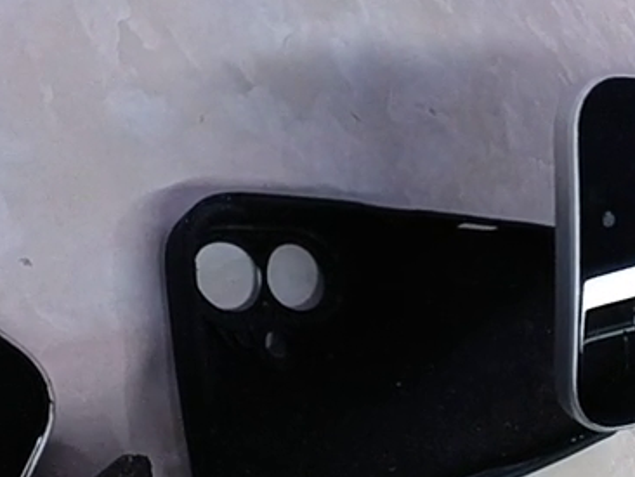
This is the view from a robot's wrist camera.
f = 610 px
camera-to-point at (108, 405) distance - 11 cm
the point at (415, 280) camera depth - 16 cm
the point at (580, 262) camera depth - 10 cm
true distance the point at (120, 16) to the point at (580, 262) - 12 cm
